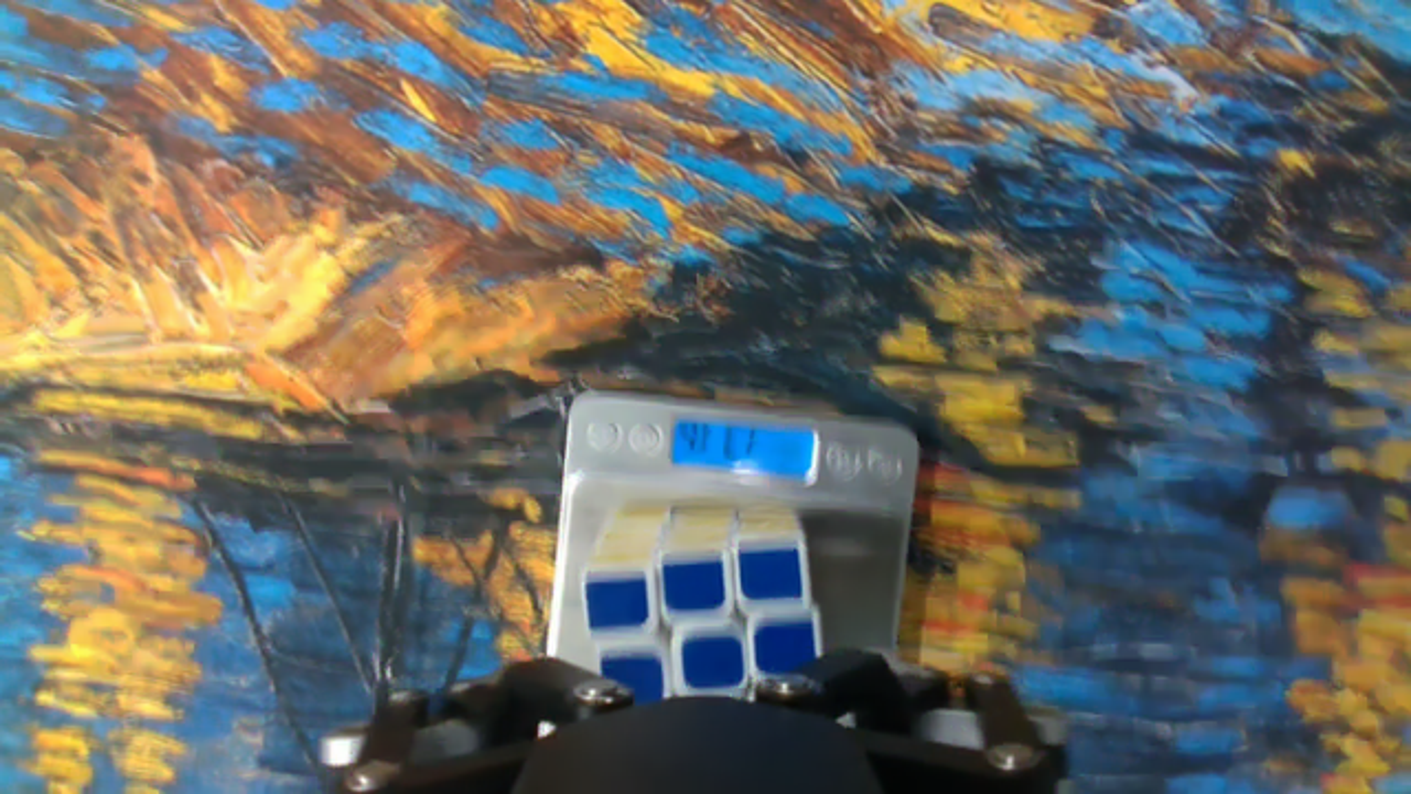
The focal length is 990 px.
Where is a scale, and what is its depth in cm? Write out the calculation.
Location: (708, 484)
Endpoints: (558, 538), (902, 575)
Size in pixels = √((902 - 558)² + (575 - 538)²) = 346 px
Actual size ≈ 10.4 cm
Distance from the camera = focal length × actual size / size in pixels = 990 × 10.4 / 346 = 29.8 cm
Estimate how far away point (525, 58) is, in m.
0.30
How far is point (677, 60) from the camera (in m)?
0.30
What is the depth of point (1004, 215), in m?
0.30
